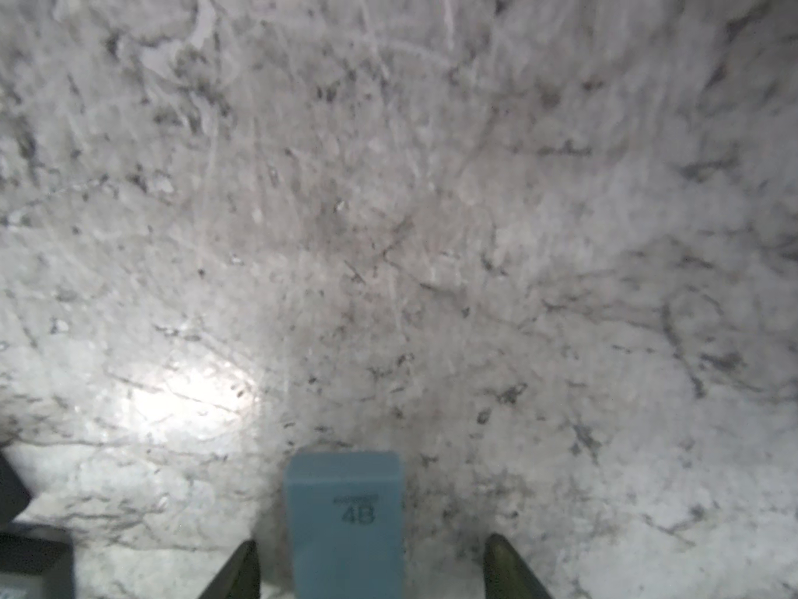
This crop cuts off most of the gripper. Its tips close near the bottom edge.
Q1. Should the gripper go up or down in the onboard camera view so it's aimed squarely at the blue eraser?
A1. Up

